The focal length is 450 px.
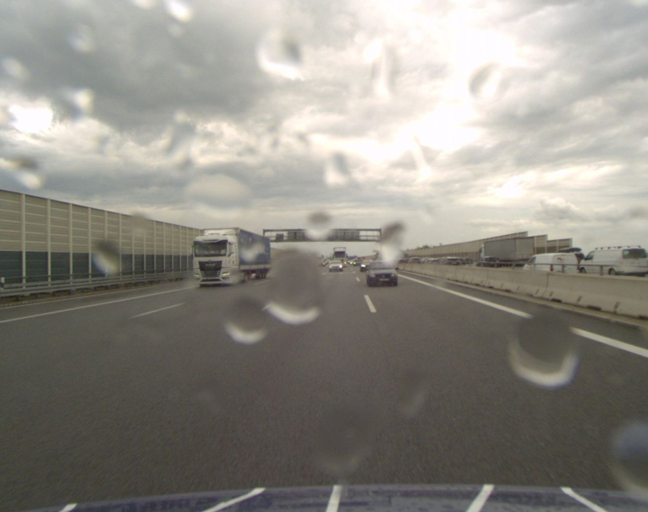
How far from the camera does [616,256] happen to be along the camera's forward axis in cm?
2651

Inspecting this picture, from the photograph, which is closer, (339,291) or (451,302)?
(451,302)

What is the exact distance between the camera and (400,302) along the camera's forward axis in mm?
15849

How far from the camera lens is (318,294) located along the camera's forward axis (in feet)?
67.8

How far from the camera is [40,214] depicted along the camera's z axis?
82.5 ft

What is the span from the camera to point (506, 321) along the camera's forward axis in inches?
421

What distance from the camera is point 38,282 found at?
24.8m

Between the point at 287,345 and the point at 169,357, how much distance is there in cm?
217

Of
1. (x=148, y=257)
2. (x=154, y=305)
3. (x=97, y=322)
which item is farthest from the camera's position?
(x=148, y=257)

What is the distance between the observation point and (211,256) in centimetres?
2979

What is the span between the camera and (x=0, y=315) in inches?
662

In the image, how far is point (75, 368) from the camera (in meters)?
7.52

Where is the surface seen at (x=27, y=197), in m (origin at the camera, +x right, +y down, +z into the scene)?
(-15.66, -3.05, 24.14)

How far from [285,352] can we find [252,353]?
0.60 meters

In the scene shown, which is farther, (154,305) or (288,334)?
(154,305)

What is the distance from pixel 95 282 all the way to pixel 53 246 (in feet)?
10.0

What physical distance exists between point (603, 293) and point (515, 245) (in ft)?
177

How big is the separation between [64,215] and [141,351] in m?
22.4

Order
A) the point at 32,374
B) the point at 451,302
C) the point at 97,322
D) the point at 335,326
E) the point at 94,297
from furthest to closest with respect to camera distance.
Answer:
the point at 94,297, the point at 451,302, the point at 97,322, the point at 335,326, the point at 32,374

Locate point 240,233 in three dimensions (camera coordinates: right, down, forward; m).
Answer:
(-6.02, -1.58, 32.49)

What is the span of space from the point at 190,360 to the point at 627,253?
26937mm

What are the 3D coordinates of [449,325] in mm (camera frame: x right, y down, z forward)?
(3000, 1654, 10498)

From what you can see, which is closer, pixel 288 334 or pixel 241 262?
pixel 288 334
